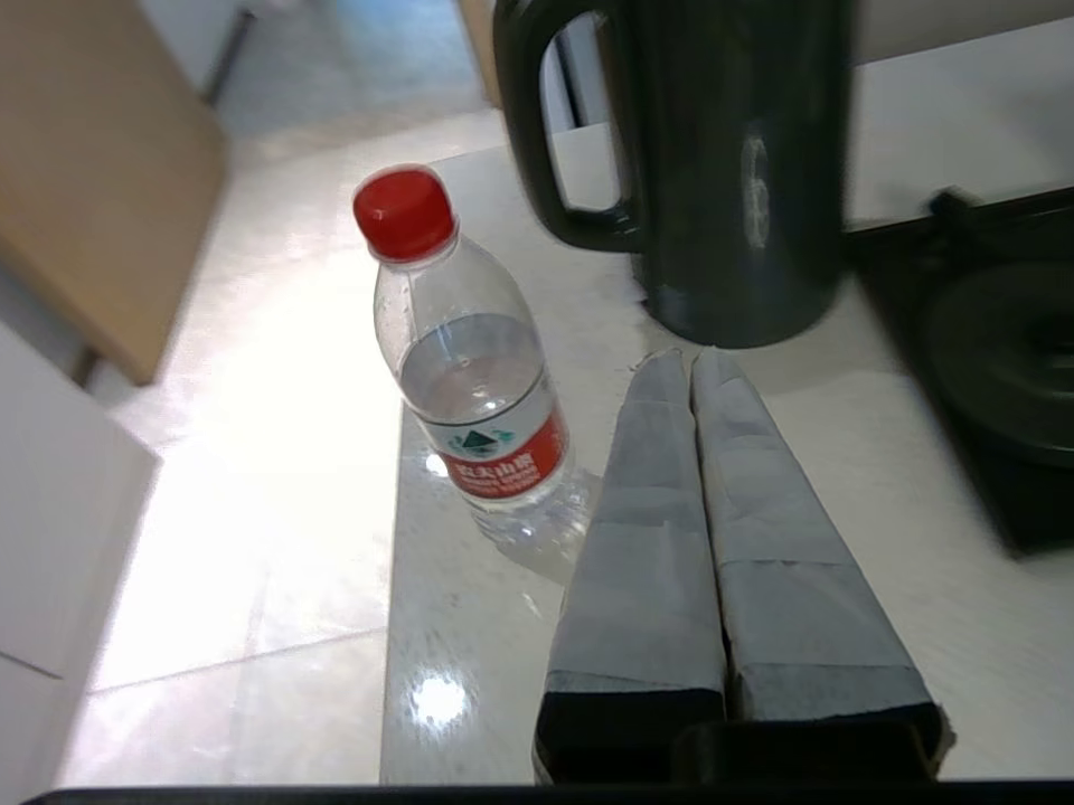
Input: 80 millimeters of clearance, enough for the bottle? (yes/no)
Output: Yes.
Input: Find which of the kettle handle and the bottle lies farther from the camera.
Output: The kettle handle.
